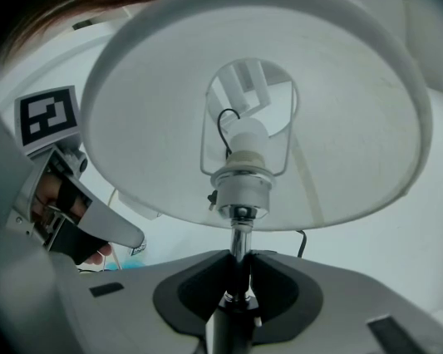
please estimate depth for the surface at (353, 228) It's 22.3 cm away.
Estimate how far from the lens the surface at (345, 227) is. That's 23.7 cm.
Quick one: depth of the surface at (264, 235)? Somewhere near 35.4 cm.
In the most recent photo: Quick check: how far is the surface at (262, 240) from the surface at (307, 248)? It's about 13.8 cm.
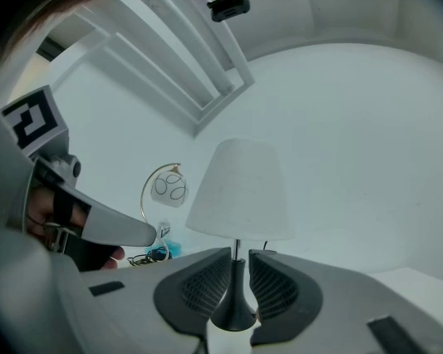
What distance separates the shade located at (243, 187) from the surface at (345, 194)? About 46.1 cm apart.
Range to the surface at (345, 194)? Close to 33.0 cm.
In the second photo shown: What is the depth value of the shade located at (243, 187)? 16.3 cm or so.
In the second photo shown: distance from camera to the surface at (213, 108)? Depth: 100.3 cm.
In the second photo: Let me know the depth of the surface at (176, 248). Somewhere near 57.7 cm.
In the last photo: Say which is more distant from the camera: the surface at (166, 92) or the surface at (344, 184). the surface at (166, 92)
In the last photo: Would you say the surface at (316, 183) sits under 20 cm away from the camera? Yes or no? no
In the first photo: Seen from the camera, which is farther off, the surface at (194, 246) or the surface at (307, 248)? the surface at (194, 246)
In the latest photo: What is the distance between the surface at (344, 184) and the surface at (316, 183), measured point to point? I'd say 11.3 cm.
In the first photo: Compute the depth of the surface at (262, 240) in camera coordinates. I'd estimate 34.9 cm.
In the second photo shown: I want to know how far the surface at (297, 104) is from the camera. Around 57.6 cm.
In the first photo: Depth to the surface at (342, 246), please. Close to 21.5 cm.
